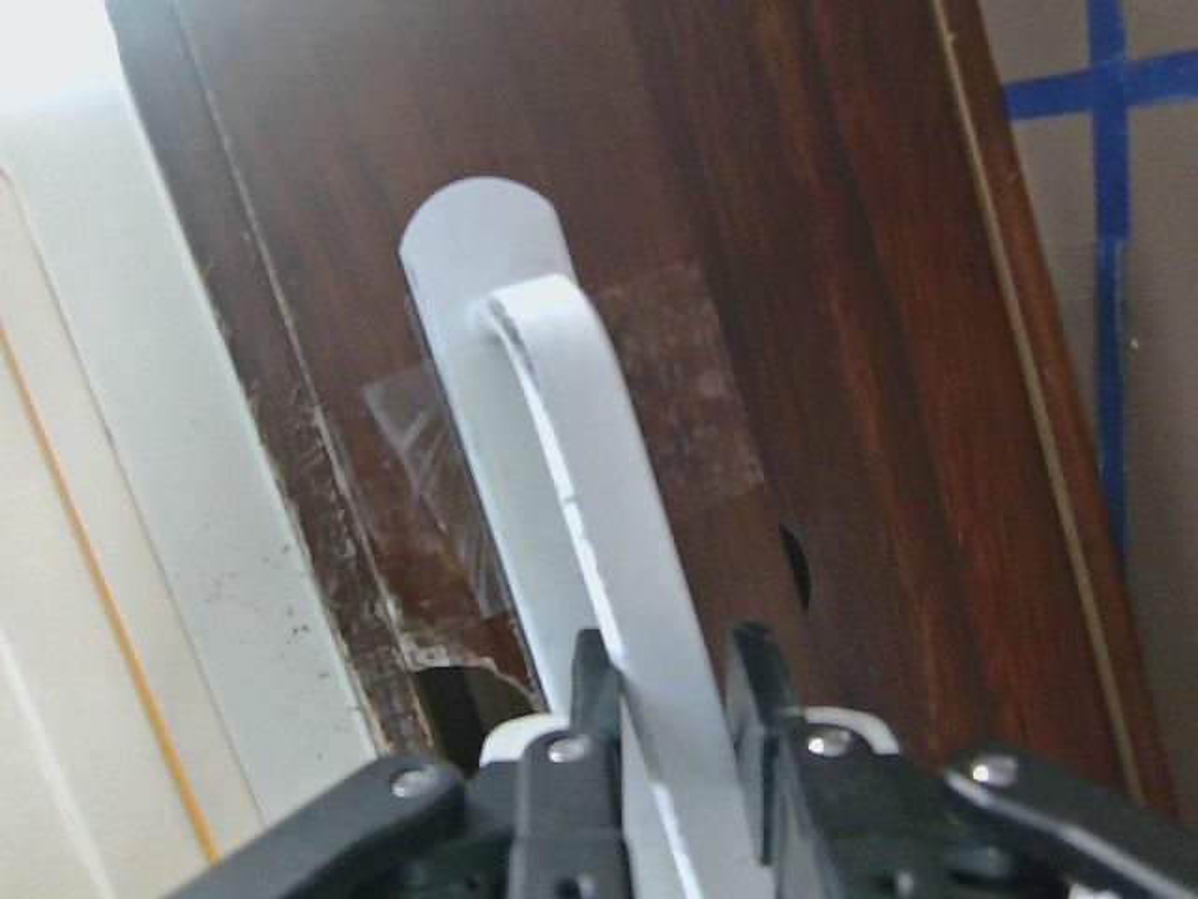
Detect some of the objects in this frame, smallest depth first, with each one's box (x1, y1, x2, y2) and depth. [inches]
clear tape: [363, 360, 511, 618], 7.5 in
blue tape: [1088, 0, 1131, 547], 7.8 in
blue tape: [1005, 71, 1093, 120], 8.4 in
brown wooden door: [110, 0, 1172, 807], 8.6 in

